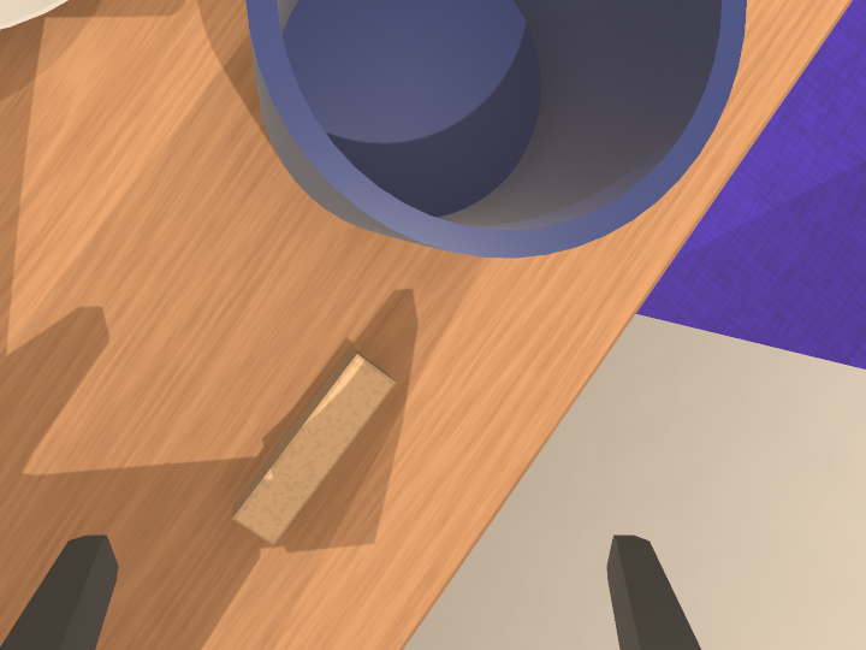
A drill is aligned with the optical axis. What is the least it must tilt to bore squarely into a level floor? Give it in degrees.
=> Approx. 13 deg.
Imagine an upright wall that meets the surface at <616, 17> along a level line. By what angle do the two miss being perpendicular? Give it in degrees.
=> Approx. 89 deg.
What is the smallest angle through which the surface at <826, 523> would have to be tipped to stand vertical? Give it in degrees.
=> Approx. 0 deg.
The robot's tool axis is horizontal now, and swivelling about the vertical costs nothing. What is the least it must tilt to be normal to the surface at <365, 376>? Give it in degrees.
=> Approx. 90 deg.
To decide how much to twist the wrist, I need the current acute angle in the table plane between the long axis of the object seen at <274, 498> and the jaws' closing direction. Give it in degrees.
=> Approx. 52 deg.
